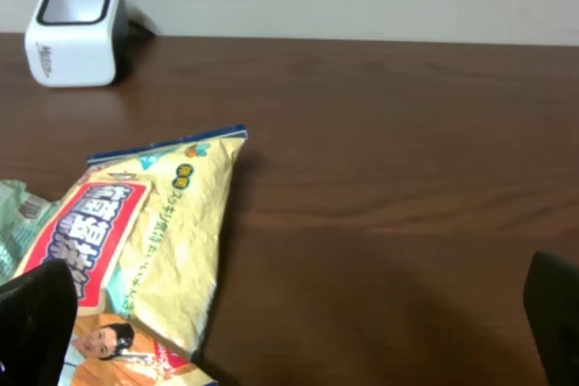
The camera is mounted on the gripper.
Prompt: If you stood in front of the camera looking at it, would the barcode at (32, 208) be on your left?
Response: no

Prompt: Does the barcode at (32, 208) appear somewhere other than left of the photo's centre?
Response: no

